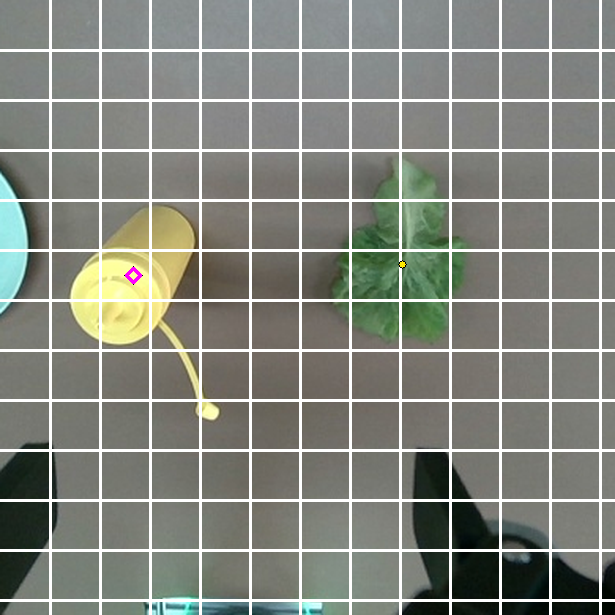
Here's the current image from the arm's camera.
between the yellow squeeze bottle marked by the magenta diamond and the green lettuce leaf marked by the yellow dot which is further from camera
green lettuce leaf
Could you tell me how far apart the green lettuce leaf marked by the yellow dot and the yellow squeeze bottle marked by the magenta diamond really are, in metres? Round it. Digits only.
0.25
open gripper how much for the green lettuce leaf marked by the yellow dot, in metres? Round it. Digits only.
0.11
